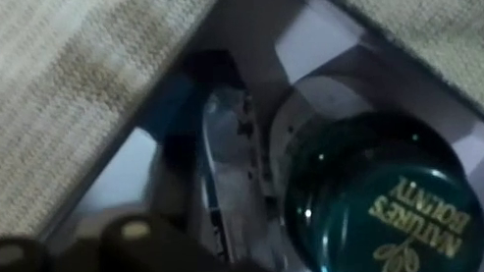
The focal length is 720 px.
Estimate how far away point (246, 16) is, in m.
0.251
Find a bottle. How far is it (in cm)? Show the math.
Location: (384, 226)
Endpoints: (288, 236), (454, 153)
Size in the image = sqrt((454 - 288)**2 + (236 - 153)**2) = 186 px
Actual size ~ 4.6 cm
Depth = focal length * actual size / size in the image = 720 * 4.6 / 186 = 17.8 cm
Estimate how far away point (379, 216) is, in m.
0.162
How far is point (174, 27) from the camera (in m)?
0.262
